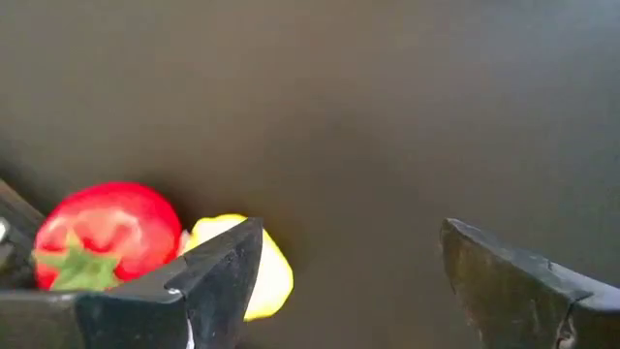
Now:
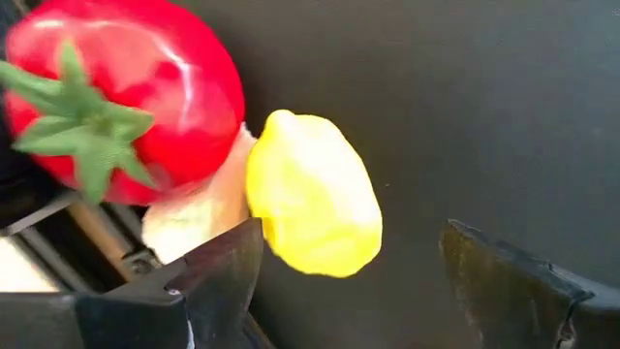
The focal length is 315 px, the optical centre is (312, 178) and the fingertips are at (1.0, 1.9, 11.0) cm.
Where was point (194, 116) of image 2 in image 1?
[145, 245]
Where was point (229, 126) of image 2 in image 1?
[169, 242]
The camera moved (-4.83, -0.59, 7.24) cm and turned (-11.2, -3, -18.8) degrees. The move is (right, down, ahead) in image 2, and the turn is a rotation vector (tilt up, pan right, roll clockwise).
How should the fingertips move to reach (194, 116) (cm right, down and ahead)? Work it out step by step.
Same point in image 1: (145, 245)
Lens distortion: small, but the shift is too small to rely on once the turn is undone
Depth by eye ≈ 9.3 cm
Right of the camera = (x - centre x) · depth / focal length = (194 - 312) · 9.3 / 315 = -3.5 cm
Down from the camera = (y - centre y) · depth / focal length = (116 - 178) · 9.3 / 315 = -1.8 cm
From the fingertips = (right, down, depth) - fingertips = (-3.5, -1.8, 9.3) - (1.0, 1.9, 11.0) = (-4.5, -3.7, -1.7) cm
Between the fingers? no
